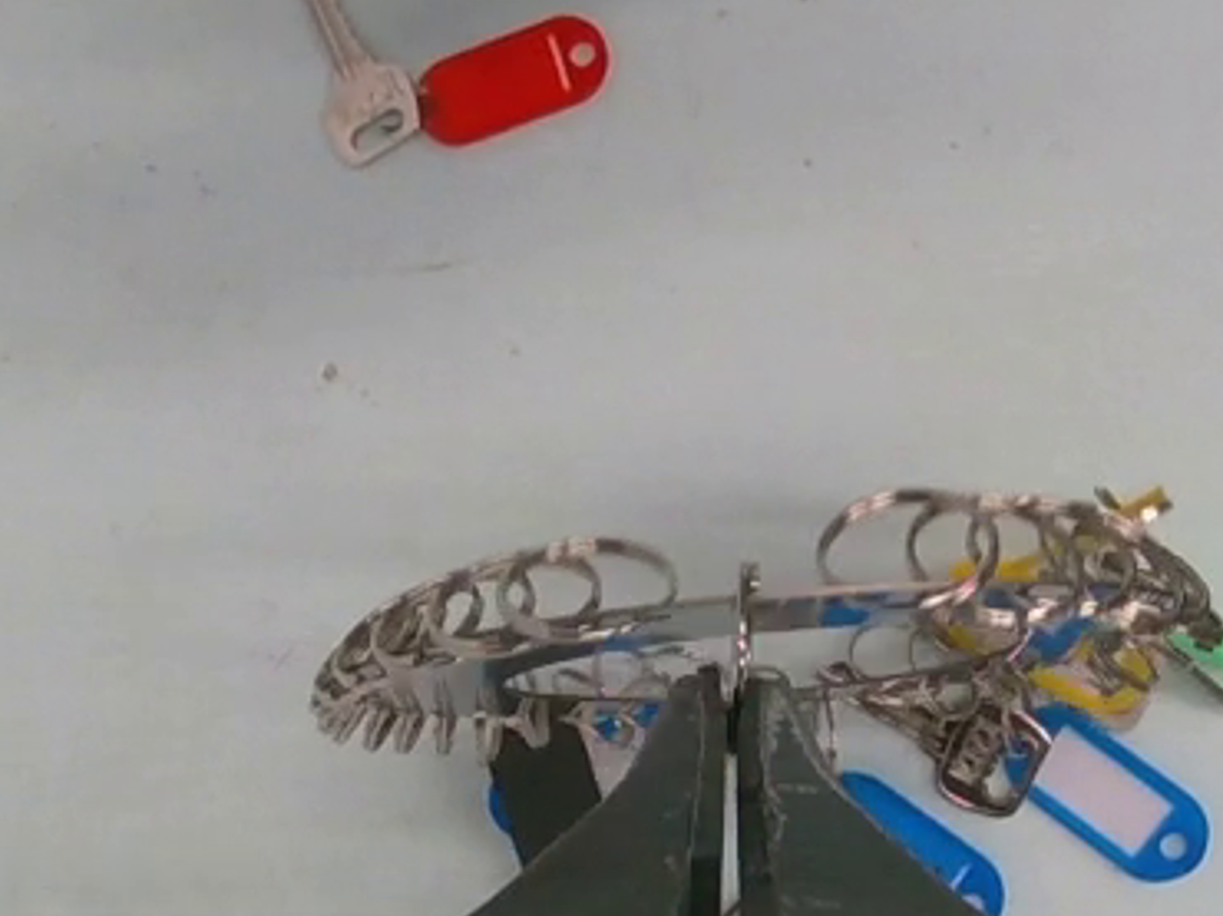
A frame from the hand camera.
Query: How long is the red key from one end to the other?
Result: 48 mm.
Query: Width of the red key please.
Result: 21 mm.
Query: What's the distance from my viewpoint to the red key?
Result: 308 mm.
